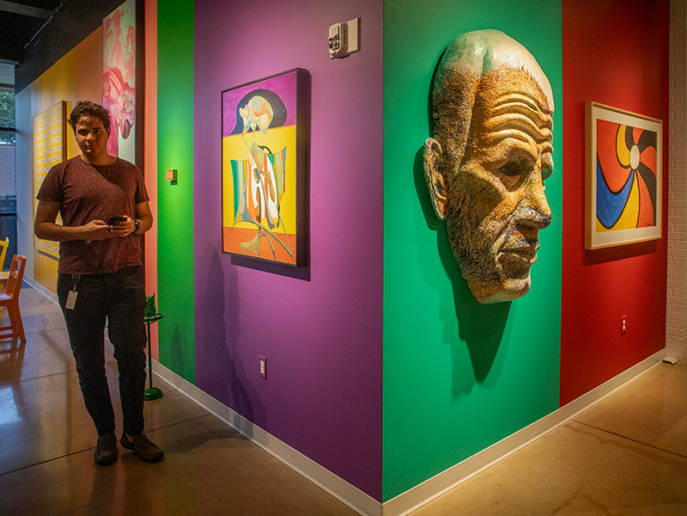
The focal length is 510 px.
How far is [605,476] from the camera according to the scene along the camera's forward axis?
237cm

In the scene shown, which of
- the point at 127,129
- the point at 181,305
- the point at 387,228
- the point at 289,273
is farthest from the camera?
the point at 127,129

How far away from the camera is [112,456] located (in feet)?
8.01

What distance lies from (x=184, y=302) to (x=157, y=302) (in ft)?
1.42

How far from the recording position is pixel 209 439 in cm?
270

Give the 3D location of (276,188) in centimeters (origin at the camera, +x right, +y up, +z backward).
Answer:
(-31, 32, -239)

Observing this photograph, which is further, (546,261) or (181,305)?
(181,305)

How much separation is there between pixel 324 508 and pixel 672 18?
4352 millimetres

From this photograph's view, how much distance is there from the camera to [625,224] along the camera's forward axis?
3479mm

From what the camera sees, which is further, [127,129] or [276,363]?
[127,129]

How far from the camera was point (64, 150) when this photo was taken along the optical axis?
5676 millimetres

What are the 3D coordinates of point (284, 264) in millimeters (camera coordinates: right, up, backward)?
(-276, -30, -2387)

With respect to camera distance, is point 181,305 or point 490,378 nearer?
point 490,378

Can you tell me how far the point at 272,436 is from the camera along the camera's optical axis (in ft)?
8.39

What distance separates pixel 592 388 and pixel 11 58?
28.0ft

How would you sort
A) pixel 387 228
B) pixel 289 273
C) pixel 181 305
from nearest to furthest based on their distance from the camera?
pixel 387 228 < pixel 289 273 < pixel 181 305

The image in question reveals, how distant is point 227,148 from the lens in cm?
272

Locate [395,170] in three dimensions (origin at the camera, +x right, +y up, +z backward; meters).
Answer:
(0.20, 0.33, -1.93)

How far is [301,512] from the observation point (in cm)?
205

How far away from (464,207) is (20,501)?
2.21m

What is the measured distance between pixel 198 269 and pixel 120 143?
1684 millimetres

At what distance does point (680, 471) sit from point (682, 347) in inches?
80.9

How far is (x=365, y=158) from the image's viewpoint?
77.2 inches
